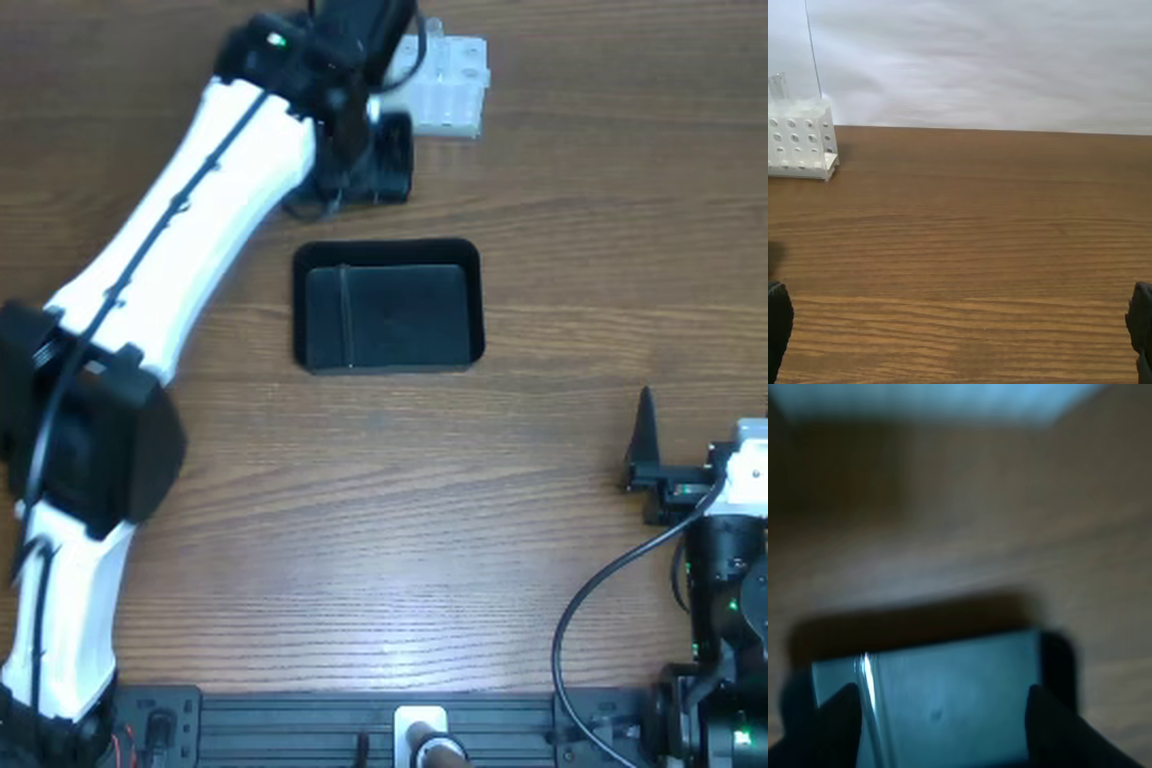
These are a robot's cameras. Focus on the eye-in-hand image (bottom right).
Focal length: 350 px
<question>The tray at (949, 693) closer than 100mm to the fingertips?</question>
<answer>no</answer>
